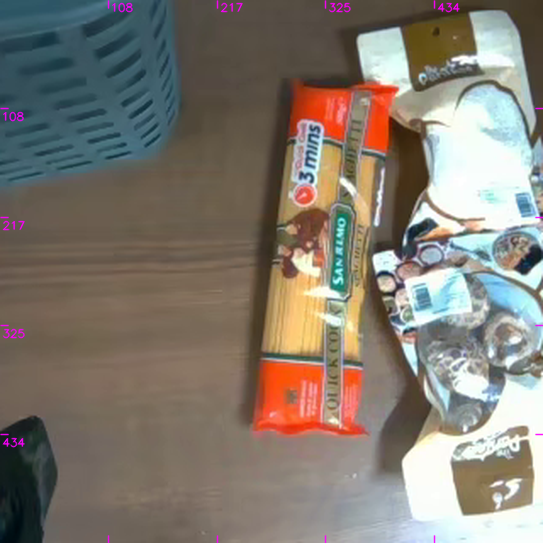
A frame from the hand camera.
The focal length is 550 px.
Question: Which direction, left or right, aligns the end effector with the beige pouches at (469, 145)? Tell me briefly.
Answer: It's right for the beige pouches at (469, 145).

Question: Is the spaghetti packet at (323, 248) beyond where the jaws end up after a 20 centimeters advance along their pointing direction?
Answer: yep

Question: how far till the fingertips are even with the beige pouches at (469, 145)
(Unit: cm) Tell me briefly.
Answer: Approximately 41.1 centimeters.

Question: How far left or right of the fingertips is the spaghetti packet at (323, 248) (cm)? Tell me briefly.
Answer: 0.5 centimeters left to line up with the spaghetti packet at (323, 248).

